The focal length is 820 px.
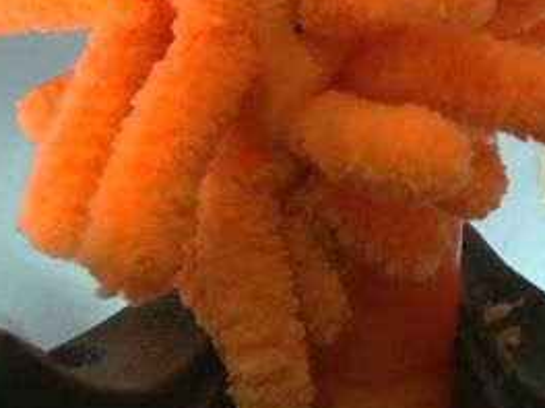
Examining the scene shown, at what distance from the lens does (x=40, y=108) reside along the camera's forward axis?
3.43 inches

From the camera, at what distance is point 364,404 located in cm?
9.2

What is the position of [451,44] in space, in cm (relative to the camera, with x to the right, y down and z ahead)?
(1.7, -1.5, 7.4)

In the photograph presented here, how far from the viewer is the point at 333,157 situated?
0.074 meters

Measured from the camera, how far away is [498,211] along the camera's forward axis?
1.272 feet

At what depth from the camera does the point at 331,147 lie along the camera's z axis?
74 mm

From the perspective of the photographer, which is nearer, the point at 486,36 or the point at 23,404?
the point at 23,404

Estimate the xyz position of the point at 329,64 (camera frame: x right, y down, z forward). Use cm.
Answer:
(0.5, -1.3, 7.7)

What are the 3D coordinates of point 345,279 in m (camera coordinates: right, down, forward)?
(0.008, 0.008, 0.086)

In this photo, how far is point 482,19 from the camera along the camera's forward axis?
0.235 ft

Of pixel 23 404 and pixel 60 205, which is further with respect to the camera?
pixel 60 205

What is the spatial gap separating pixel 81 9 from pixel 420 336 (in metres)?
0.049

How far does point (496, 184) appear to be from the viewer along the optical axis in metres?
0.085

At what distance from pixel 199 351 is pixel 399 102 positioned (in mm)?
31

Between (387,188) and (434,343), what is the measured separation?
1.02 inches

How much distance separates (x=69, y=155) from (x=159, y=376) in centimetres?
2.1

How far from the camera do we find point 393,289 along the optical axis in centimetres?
8.7

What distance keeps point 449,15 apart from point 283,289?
0.099 ft

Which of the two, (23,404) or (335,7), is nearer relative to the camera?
(23,404)

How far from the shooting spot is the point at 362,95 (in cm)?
7.7

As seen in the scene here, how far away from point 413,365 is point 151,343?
0.028m
